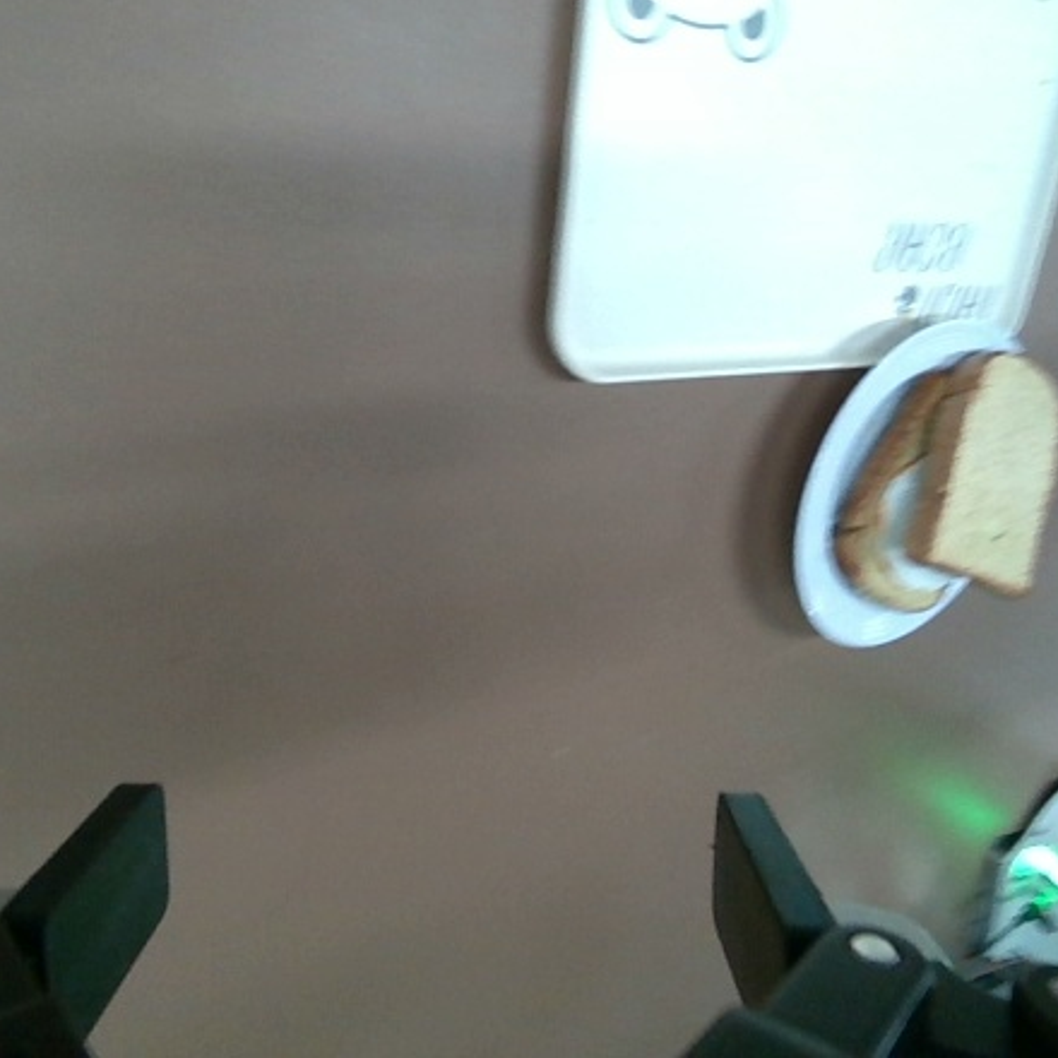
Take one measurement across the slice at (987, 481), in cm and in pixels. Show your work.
Real size ≈ 13.7 cm
Opposite edges: (968, 575), (1014, 356)
Size in the image = √((1014 − 968)² + (575 − 356)²) = 224 px
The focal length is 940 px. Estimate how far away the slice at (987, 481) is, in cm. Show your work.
Depth = focal length × real size / size in the image = 940 × 13.7 / 224 = 57.5 cm
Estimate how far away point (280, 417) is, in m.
0.39
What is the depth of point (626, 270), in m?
0.46
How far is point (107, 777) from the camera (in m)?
0.41
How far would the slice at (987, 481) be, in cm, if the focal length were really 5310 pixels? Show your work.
Depth = focal length × real size / size in the image = 5310 × 13.7 / 224 = 324.8 cm
